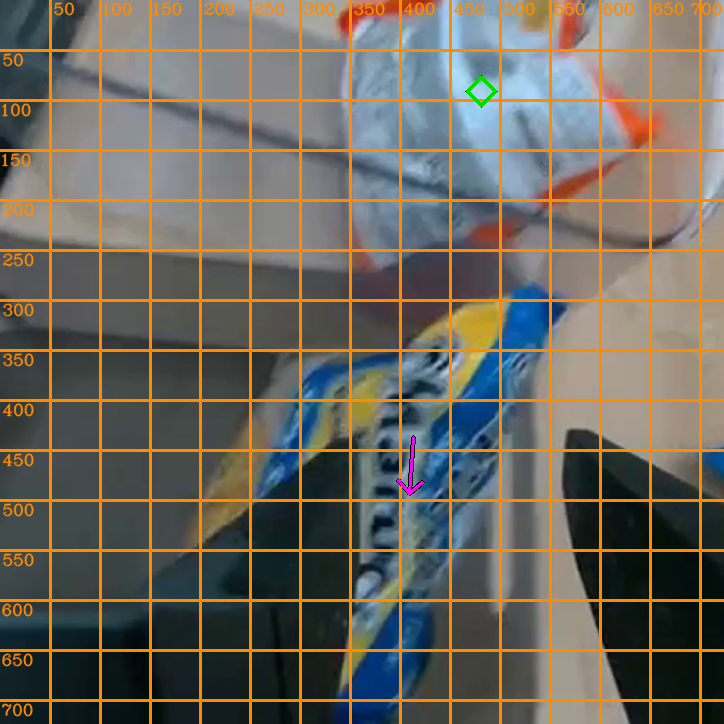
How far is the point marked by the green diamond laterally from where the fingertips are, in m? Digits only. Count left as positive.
-0.02

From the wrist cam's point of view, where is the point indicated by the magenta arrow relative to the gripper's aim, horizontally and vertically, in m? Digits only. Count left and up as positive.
0.01, -0.02

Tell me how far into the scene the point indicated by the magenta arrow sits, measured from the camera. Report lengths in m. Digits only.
0.13

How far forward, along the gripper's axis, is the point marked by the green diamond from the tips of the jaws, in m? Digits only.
0.14

